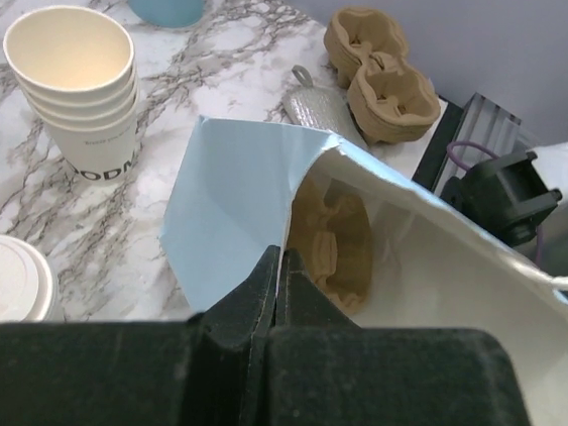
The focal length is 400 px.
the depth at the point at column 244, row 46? about 58.2 cm
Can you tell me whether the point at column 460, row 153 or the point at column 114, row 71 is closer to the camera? the point at column 114, row 71
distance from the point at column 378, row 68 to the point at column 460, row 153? about 18.8 cm
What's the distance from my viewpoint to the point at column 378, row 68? about 51.8 cm
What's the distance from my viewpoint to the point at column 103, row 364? about 3.3 cm
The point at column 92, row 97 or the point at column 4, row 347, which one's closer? the point at column 4, row 347
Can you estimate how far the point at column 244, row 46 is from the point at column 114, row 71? about 28.7 cm
